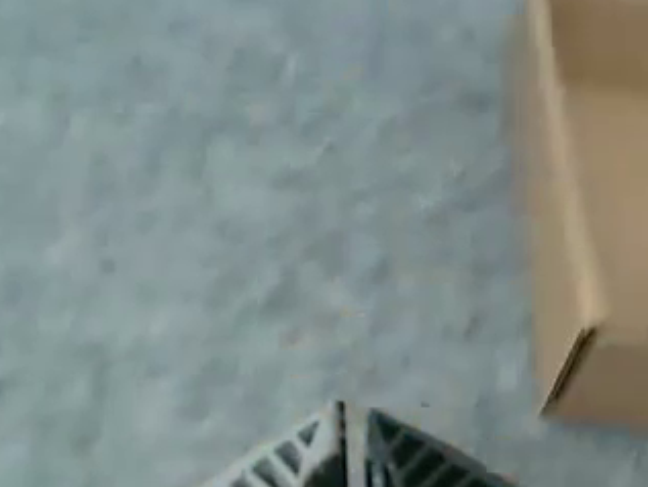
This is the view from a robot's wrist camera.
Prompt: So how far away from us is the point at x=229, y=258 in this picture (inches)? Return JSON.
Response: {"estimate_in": 9.5}

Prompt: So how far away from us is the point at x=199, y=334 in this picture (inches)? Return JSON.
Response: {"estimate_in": 8.8}

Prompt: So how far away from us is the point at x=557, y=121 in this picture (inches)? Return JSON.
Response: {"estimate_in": 9.7}

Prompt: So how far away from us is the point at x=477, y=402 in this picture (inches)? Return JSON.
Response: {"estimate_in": 8.6}

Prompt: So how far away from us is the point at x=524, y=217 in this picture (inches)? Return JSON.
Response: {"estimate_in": 10.2}

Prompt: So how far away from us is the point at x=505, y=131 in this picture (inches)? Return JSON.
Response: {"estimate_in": 11.3}

